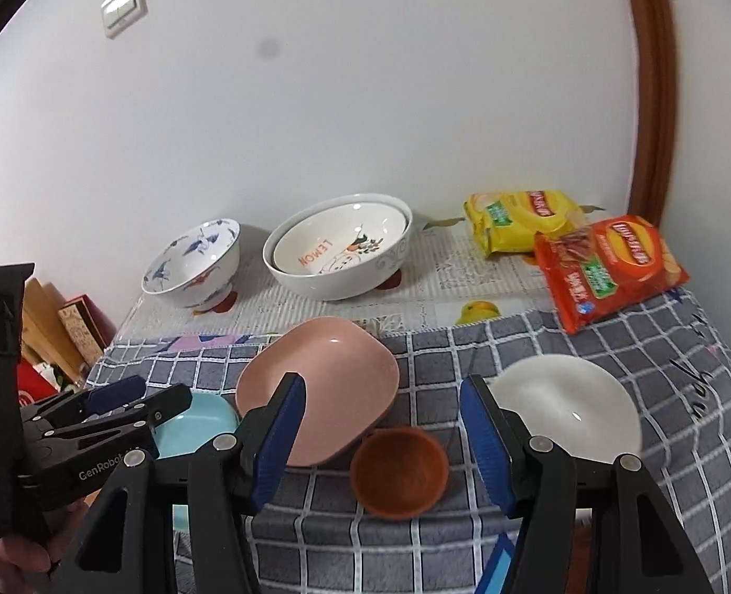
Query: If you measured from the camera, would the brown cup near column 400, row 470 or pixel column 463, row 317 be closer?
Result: The brown cup near column 400, row 470
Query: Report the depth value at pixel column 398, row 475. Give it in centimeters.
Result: 21.8 centimeters
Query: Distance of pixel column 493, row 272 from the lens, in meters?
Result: 0.378 meters
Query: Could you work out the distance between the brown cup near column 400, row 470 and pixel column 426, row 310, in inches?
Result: 6.9 inches
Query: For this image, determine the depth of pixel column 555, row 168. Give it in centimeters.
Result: 43.0 centimeters
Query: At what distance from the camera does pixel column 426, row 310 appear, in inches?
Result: 13.5 inches
